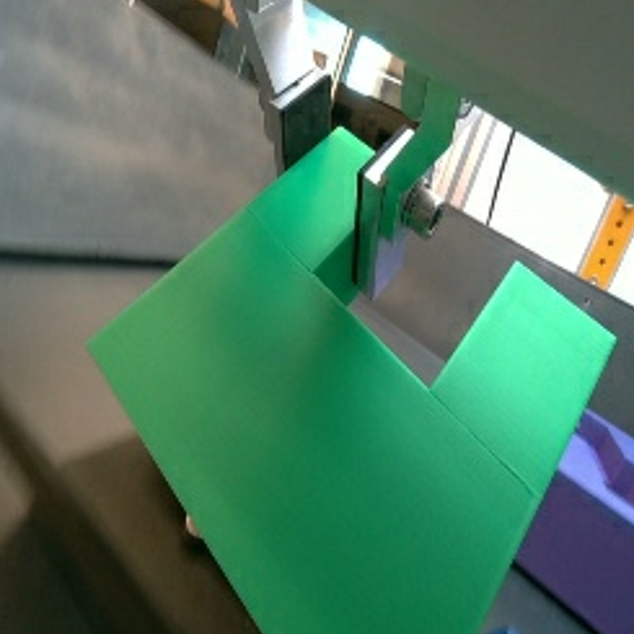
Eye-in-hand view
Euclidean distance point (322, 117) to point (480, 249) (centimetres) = 45.8
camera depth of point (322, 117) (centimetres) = 13.9
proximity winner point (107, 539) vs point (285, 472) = point (285, 472)
